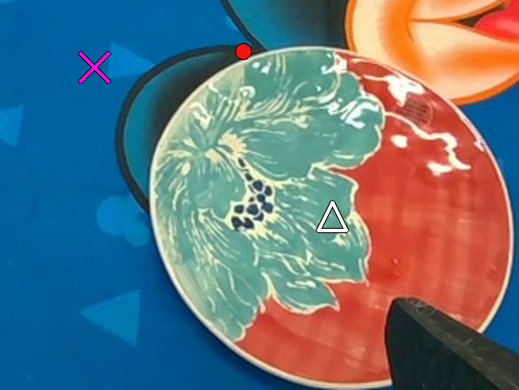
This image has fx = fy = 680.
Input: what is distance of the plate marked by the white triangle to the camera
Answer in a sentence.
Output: The camera is separated from the plate marked by the white triangle by 41.1 centimeters.
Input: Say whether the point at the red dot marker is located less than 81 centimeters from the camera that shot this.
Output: yep
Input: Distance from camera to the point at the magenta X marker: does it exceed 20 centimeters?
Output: yep
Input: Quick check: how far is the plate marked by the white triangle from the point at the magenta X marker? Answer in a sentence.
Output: The actual distance between the plate marked by the white triangle and the point at the magenta X marker is close to 18.0 centimeters.
